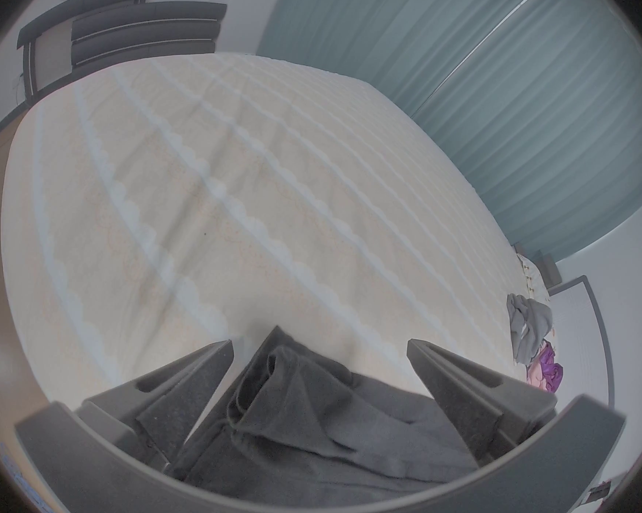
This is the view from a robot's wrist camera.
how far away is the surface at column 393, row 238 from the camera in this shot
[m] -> 0.249 m
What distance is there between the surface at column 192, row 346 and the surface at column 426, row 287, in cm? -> 26.8 cm
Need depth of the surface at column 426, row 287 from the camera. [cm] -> 24.2 cm
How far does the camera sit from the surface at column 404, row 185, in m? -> 0.340 m
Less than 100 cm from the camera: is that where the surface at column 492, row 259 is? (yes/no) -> Yes
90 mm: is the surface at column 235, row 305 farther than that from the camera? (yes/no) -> Yes
